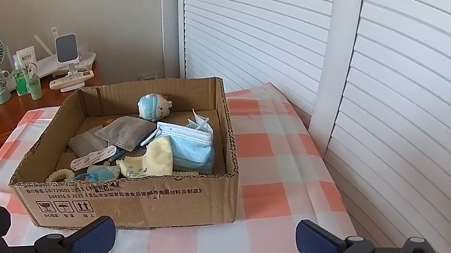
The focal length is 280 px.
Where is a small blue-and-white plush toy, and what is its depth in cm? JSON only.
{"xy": [154, 106], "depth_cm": 43.5}
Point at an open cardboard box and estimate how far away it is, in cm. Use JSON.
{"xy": [156, 202], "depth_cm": 27.9}
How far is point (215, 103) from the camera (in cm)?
49.0
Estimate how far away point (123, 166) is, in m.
0.34
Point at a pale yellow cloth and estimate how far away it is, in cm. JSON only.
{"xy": [152, 157], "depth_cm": 34.4}
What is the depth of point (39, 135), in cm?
46.2
